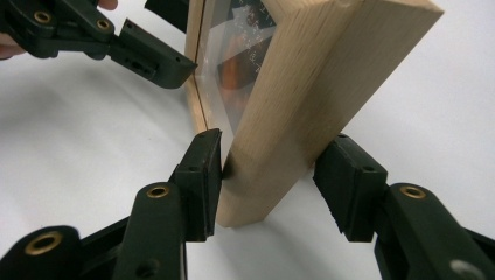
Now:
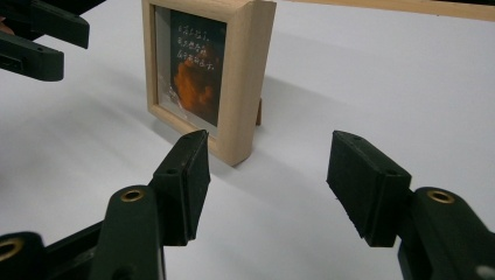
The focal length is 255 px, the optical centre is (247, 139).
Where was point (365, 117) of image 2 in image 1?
[441, 105]
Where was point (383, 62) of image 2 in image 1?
[466, 35]
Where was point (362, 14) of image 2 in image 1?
out of view
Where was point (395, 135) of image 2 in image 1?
[481, 135]
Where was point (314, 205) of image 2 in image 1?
hidden
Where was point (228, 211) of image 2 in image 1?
hidden
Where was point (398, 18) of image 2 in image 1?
out of view
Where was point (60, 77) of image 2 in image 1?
moved
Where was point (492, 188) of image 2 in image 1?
out of view
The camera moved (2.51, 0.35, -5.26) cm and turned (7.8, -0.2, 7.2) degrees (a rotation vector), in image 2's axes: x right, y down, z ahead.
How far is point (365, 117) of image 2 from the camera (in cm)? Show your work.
In image 1: (441, 105)
Lens distortion: small
Without the rotation = (441, 105) rotated by (-7.8, 0.2, -7.2) degrees = (436, 116)
Parallax in x = 436 - 365 = 71 px
Pixels from centre = 436 - 247 = 189 px
Depth = (focal length * move right - pixels from centre * move ahead) / parallax = (255 * 2.51 - 189 * (-5.26)) / 71 = (640.05 - (-994.14)) / 71 = 1634.19 / 71 = 23.0 cm
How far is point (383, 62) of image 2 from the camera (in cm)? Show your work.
In image 1: (466, 35)
Lens distortion: small
Without the rotation = (466, 35) rotated by (-7.8, 0.2, -7.2) degrees = (444, 48)
Parallax in x = 444 - 383 = 61 px
Pixels from centre = 444 - 247 = 197 px
Depth = (focal length * move right - pixels from centre * move ahead) / parallax = (255 * 2.51 - 197 * (-5.26)) / 61 = (640.05 - (-1036.22)) / 61 = 1676.27 / 61 = 27.5 cm
